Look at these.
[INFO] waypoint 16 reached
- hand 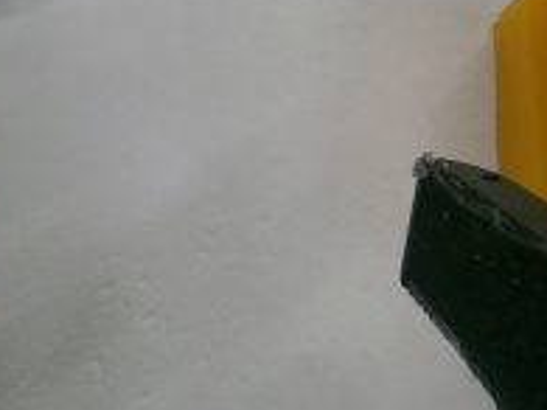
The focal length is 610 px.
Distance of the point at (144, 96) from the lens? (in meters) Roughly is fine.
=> 0.17
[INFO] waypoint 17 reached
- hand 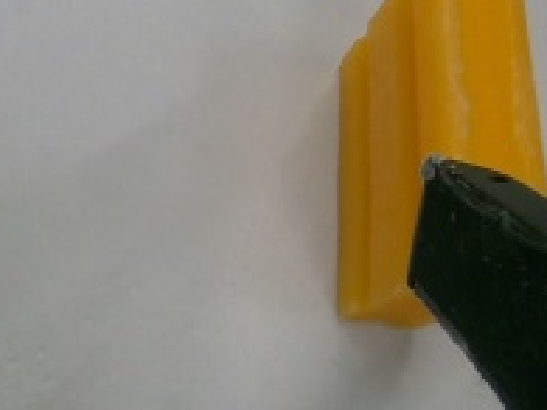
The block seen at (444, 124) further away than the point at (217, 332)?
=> No
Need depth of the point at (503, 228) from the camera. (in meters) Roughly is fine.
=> 0.09
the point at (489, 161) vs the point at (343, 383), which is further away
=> point at (343, 383)
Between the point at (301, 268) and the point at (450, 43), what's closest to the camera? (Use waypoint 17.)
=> point at (450, 43)
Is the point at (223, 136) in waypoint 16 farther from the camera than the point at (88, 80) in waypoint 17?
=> No
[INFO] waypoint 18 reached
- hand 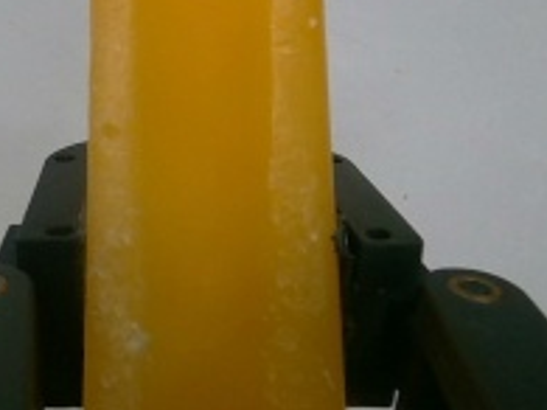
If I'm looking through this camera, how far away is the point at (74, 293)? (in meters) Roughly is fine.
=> 0.08
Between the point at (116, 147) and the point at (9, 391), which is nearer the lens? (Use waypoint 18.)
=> point at (9, 391)
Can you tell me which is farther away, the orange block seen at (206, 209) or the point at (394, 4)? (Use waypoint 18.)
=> point at (394, 4)
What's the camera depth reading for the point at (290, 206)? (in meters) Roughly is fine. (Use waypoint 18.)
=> 0.08
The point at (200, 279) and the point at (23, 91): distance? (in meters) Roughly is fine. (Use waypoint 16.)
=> 0.07
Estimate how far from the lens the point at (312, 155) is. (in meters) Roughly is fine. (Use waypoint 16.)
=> 0.18
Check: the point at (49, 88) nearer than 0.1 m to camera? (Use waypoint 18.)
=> No
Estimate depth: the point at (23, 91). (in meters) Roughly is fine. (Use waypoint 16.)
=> 0.16
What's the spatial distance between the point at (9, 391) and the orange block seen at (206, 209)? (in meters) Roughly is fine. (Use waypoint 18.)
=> 0.03
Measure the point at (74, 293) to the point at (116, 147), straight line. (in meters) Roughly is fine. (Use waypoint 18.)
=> 0.02
